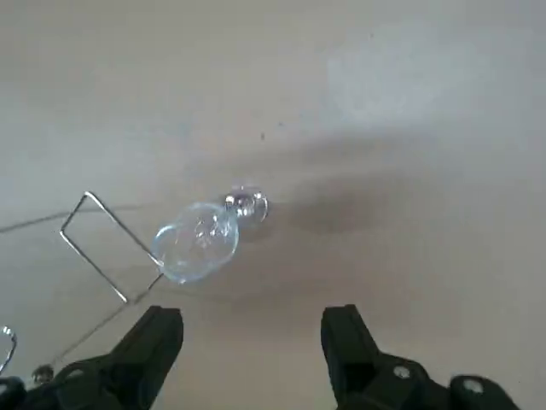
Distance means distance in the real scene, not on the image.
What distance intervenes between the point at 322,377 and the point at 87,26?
68.6 cm

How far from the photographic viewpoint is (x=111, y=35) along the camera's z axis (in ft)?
1.65

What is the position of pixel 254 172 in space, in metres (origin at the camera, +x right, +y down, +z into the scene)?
(-0.032, -0.053, 0.500)

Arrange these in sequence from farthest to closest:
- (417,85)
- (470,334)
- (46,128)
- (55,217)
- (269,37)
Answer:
(55,217)
(46,128)
(470,334)
(269,37)
(417,85)

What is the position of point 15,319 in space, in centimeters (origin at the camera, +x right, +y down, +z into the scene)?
(-57.3, 24.6, 72.2)

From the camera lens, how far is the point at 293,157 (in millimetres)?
479

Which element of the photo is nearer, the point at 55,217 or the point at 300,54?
the point at 300,54

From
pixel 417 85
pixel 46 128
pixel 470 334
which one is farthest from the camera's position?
pixel 46 128

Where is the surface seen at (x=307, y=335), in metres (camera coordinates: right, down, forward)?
(0.053, 0.211, 0.548)

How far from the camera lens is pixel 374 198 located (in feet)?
1.52

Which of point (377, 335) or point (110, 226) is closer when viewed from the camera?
point (377, 335)

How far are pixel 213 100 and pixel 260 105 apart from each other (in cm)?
7.3

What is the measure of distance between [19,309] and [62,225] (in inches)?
10.16

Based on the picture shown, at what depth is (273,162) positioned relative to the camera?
1.602 feet

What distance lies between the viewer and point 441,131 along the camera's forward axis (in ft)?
1.38

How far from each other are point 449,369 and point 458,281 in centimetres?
14.9

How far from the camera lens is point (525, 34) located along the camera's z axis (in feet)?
1.22

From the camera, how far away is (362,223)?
0.48 meters

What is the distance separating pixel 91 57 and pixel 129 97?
88mm

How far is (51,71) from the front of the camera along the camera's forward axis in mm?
544

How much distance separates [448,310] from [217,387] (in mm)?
434

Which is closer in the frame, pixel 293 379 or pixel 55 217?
pixel 293 379

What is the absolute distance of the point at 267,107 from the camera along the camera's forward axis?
0.47 meters
